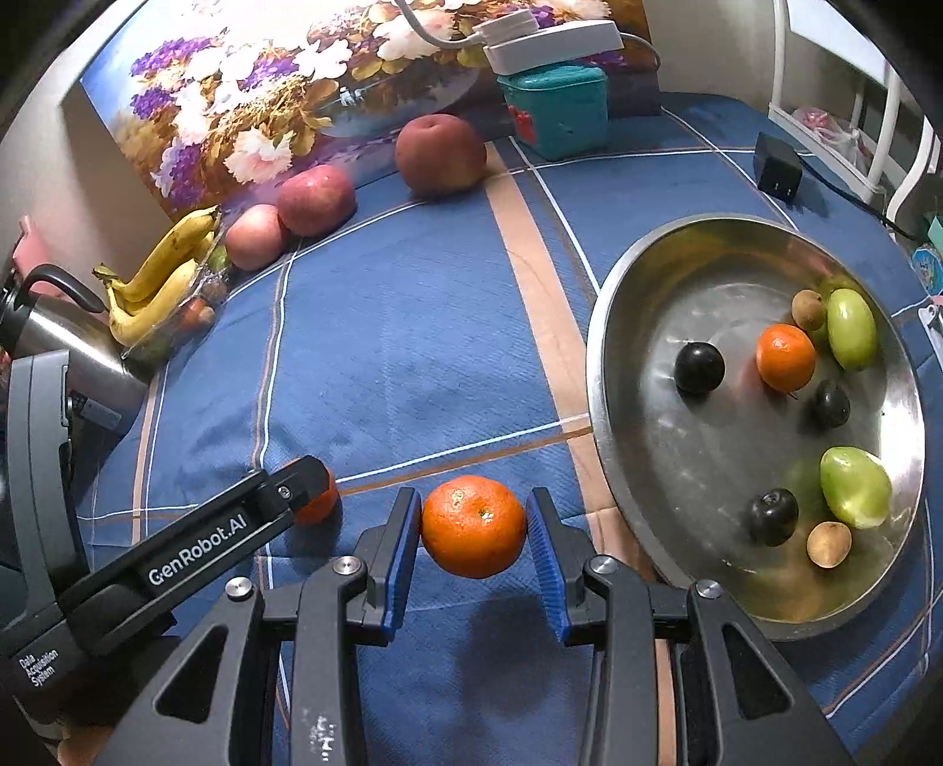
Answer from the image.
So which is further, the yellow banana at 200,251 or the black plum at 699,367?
yellow banana
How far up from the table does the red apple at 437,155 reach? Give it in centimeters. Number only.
6.3
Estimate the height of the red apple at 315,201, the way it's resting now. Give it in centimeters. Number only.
5.4
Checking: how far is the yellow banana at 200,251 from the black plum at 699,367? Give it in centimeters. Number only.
45.1
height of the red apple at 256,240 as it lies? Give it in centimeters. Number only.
5.4
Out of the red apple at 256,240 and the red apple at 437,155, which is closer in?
red apple at 437,155
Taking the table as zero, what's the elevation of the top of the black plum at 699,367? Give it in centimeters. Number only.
2.3
